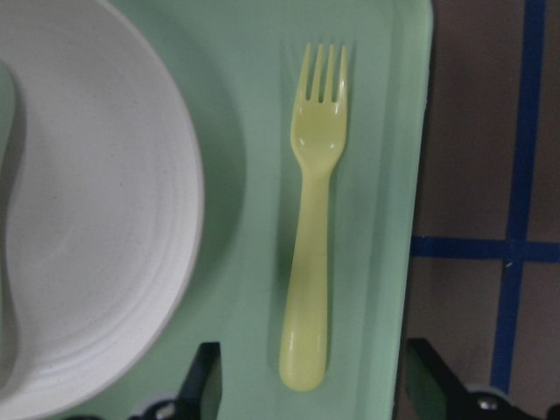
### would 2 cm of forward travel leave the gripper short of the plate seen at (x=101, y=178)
yes

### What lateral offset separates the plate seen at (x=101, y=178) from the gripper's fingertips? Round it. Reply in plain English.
That's 10 cm left.

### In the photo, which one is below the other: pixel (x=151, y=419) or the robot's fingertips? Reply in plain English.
In the photo, pixel (x=151, y=419) is below the robot's fingertips.

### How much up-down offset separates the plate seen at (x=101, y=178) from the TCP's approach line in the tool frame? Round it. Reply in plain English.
It's 7 cm up.

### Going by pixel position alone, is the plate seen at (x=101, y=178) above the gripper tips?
Yes.

